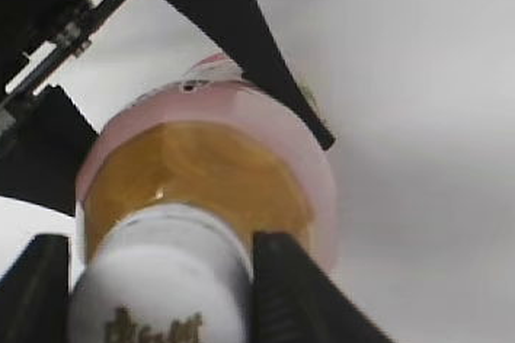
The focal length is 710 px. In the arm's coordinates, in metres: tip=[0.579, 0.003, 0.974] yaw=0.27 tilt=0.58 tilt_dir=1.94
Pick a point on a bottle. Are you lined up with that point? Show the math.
Bottle: at (207, 164)
Going straight down, the gripper lands at: (164, 287)
Gap right in the picture ≈ 0.008 m
Gap up in the picture ≈ 0.023 m
Picture right, in the arm's axes = (cos(yaw), sin(yaw)) = (cos(0.27), sin(0.27)) = (0.964, 0.267)
Picture up, in the arm's axes = (-sin(yaw), cos(yaw)) = (-0.267, 0.964)
Move = gap right × picture right + gap up × picture up = 0.008 × (0.964, 0.267) + 0.023 × (-0.267, 0.964) = (0.002, 0.024) m
New position = tip + move = (0.579, 0.003) + (0.002, 0.024) = (0.581, 0.027) m
Distance to move = √(0.002² + 0.024²) = 0.024 m
Lined up (within 0.02 m)? 0.024 ≥ 0.02, so no
